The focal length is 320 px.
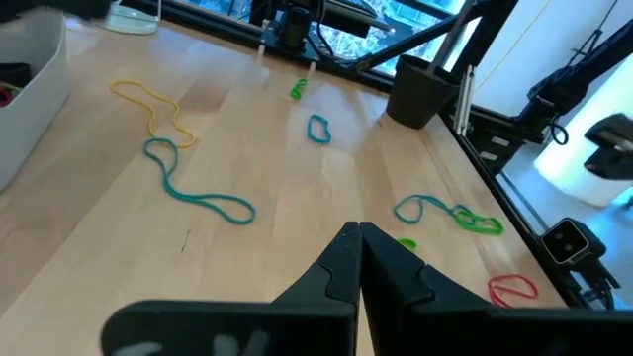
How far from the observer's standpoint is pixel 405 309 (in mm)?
60

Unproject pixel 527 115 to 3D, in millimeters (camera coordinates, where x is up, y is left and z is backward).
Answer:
(160, -503, -767)

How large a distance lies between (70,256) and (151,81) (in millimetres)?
283

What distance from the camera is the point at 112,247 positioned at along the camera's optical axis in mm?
224

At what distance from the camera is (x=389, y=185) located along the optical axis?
413mm

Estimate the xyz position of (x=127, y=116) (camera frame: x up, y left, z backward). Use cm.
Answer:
(7.1, 21.0, -34.6)

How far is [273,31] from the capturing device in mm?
679

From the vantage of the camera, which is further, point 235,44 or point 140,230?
point 235,44

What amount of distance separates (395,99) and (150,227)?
0.472 metres

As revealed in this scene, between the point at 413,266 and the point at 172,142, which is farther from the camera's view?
the point at 172,142

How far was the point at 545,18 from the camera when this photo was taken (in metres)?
2.436

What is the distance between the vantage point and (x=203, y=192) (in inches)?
11.62

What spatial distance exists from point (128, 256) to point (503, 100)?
320.3cm

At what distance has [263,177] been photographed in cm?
34.2

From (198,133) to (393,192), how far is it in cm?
24.5

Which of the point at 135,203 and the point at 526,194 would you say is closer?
the point at 135,203

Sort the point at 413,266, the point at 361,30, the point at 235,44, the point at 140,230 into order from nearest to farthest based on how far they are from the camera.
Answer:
the point at 413,266 → the point at 140,230 → the point at 235,44 → the point at 361,30

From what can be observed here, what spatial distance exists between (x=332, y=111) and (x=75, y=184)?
374mm

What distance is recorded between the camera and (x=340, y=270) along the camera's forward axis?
7.0 cm

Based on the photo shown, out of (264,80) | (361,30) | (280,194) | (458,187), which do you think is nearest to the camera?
(280,194)

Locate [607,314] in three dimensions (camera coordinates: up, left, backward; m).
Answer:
(-0.014, -0.031, -0.034)

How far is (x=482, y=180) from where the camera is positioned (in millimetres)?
520

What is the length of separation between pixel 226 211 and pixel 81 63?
29.6 centimetres
